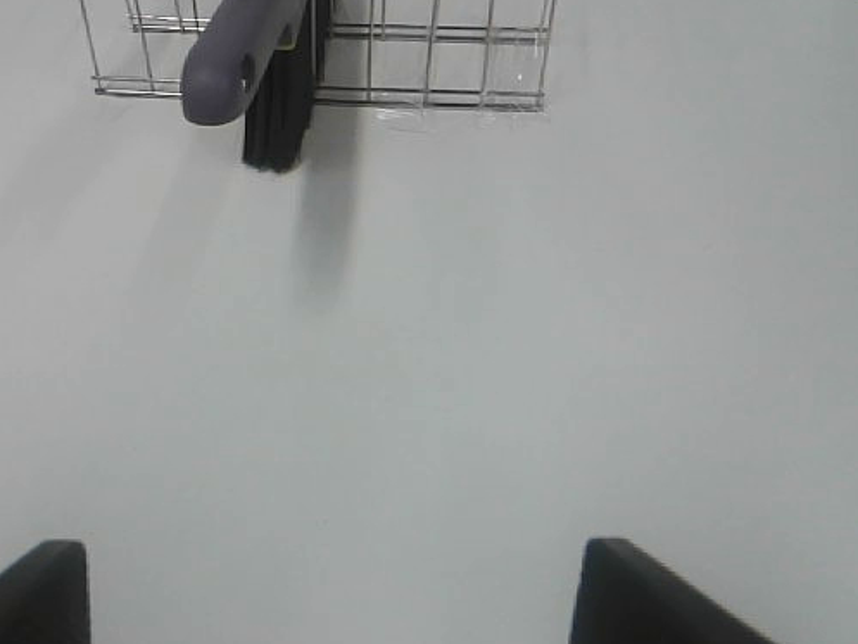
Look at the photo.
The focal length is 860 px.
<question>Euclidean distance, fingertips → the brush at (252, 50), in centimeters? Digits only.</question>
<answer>30.8</answer>
